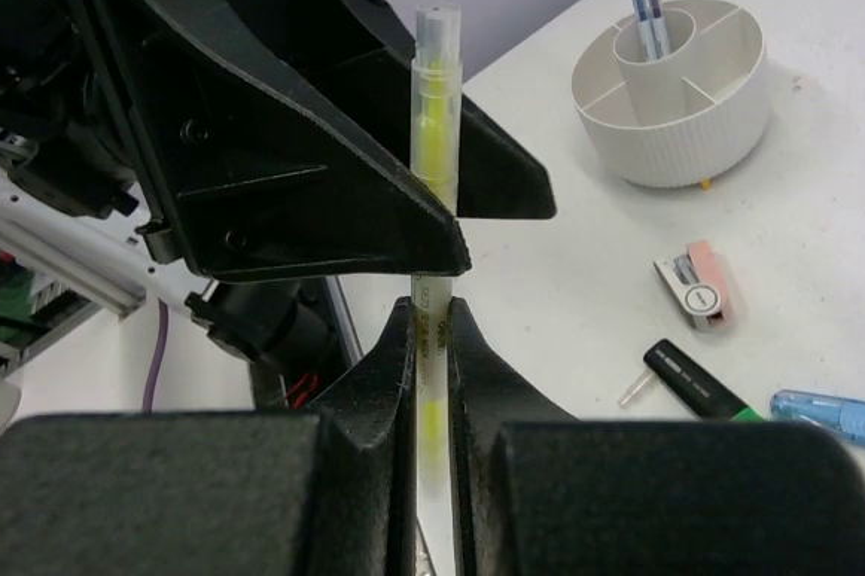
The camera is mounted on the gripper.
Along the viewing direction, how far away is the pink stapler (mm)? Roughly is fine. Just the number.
424
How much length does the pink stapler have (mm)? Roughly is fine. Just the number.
57
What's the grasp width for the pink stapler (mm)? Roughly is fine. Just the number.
37
